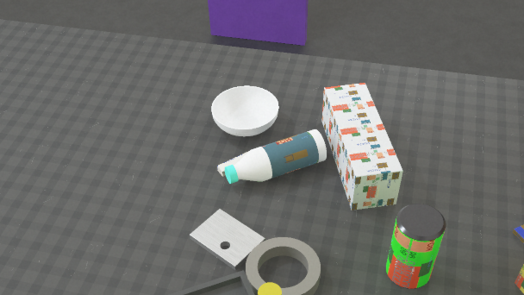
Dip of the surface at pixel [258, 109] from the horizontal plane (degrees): 32
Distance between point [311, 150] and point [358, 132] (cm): 8
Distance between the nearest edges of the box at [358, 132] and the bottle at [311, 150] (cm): 2
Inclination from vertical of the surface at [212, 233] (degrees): 90
